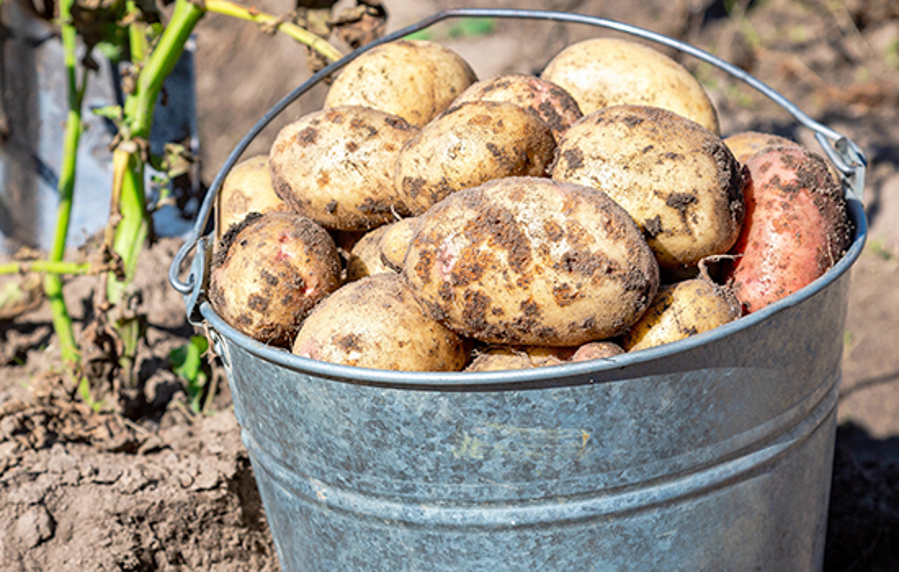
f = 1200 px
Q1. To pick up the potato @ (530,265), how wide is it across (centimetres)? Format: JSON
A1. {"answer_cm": 6.2}

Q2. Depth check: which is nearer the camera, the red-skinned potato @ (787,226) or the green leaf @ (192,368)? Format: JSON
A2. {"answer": "red-skinned potato"}

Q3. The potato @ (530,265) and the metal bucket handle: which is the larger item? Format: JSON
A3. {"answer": "metal bucket handle"}

